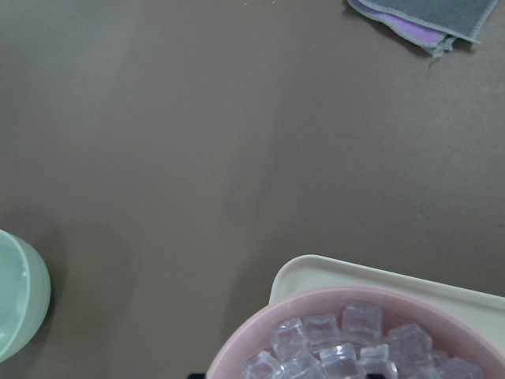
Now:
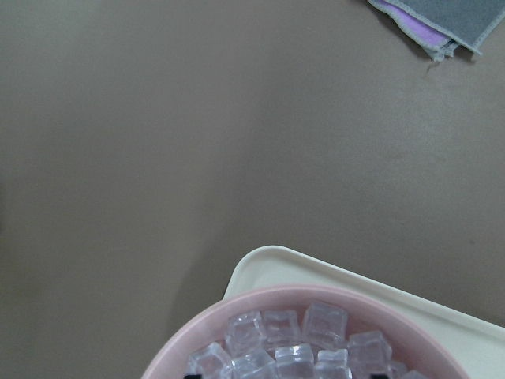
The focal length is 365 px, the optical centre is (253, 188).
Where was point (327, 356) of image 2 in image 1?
[370, 352]
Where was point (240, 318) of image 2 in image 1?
[283, 325]
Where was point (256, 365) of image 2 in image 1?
[304, 367]
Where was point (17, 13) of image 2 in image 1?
[52, 81]
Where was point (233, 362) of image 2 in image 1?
[282, 367]
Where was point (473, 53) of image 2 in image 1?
[471, 43]
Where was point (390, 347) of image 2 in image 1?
[429, 338]
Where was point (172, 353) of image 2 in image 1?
[225, 363]
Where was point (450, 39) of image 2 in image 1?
[446, 35]
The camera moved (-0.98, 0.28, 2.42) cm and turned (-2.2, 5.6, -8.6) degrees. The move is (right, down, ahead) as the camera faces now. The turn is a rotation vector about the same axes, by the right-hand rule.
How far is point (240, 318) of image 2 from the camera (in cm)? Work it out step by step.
Match in image 1: (283, 325)
Lens distortion: small
With the camera's turn undone = (283, 325) rotated by (2.2, -5.6, 8.6) degrees = (228, 309)
Shift in x = 228 − 240 = -12 px
Pixels from centre = 228 − 253 = -25 px
Depth = (focal length × move right − pixels from centre × move ahead) / shift = (365 × (-0.98) − (-25) × 2.42) / (-12) = (-357.7 − (-60.5)) / (-12) = -297.2 / (-12) = 24.8 cm
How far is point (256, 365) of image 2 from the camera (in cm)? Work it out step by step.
Match in image 1: (304, 367)
Lens distortion: small
With the camera's turn undone = (304, 367) rotated by (2.2, -5.6, 8.6) degrees = (242, 352)
Shift in x = 242 − 256 = -14 px
Pixels from centre = 242 − 253 = -11 px
Depth = (focal length × move right − pixels from centre × move ahead) / shift = (365 × (-0.98) − (-11) × 2.42) / (-14) = (-357.7 − (-26.62)) / (-14) = -331.08 / (-14) = 23.6 cm
